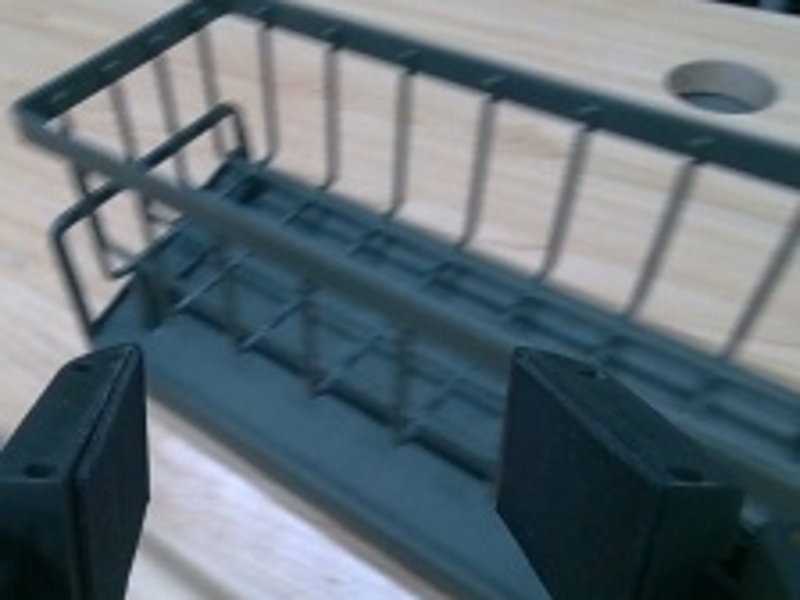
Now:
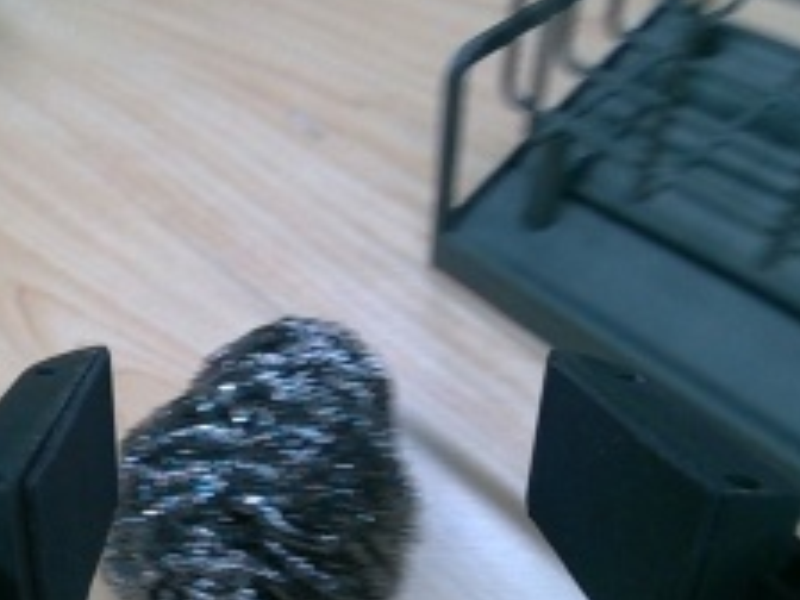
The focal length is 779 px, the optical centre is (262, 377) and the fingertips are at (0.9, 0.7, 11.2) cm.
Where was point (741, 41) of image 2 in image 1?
[271, 192]
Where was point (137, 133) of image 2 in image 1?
out of view
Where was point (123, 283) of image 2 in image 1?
out of view
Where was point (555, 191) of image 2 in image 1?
[160, 301]
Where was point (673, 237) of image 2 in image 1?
[231, 328]
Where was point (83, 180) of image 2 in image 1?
out of view
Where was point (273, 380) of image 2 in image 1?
out of view
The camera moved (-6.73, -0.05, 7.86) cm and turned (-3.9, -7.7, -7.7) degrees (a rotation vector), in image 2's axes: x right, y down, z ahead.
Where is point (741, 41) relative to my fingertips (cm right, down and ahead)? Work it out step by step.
Same point in image 1: (271, 192)
Lens distortion: small
Without the rotation = (271, 192) rotated by (3.9, 7.7, 7.7) degrees = (407, 142)
Disparity in x = 407 - 741 = -334 px
Pixels from centre = 407 - 262 = 145 px
Depth = (focal length * move right - pixels from centre * move ahead) / disparity = (779 * (-6.73) - 145 * 7.86) / (-334) = (-5242.67 - 1139.7) / (-334) = -6382.37 / (-334) = 19.1 cm
Right of the camera ~ 11.9 cm
Down from the camera ~ -8.4 cm
From the fingertips = (right, down, depth) - fingertips = (11.9, -8.4, 19.1) - (0.9, 0.7, 11.2) = (11.0, -9.1, 7.9) cm
If I closed now, would that point be between the fingertips? no
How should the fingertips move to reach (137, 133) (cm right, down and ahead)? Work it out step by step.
Same point in image 1: out of view, so can't triangulate
Depth ~ 26.9 cm
Right of the camera = (x - centre x) * depth / focal length = (137 - 262) * 26.9 / 779 = -4.3 cm
Down from the camera = (y - centre y) * depth / focal length = (133 - 377) * 26.9 / 779 = -8.4 cm
From the fingertips = (right, down, depth) - fingertips = (-4.3, -8.4, 26.9) - (0.9, 0.7, 11.2) = (-5.2, -9.1, 15.7) cm
If I closed now, would that point be between the fingertips? no
